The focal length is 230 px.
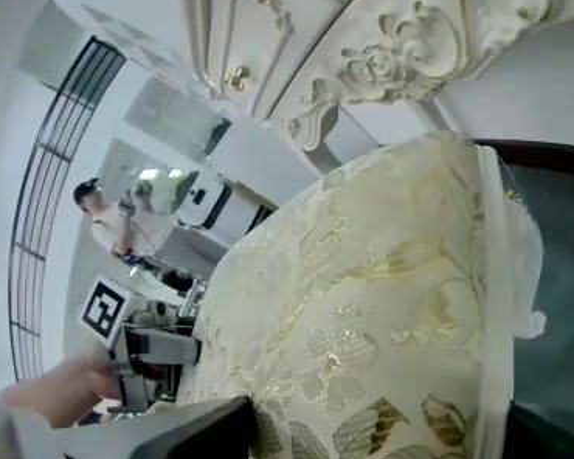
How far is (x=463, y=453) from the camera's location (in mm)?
36

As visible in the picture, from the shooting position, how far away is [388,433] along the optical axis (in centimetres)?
5.2

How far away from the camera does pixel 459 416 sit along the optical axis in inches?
1.69

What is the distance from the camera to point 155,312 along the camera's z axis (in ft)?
1.050
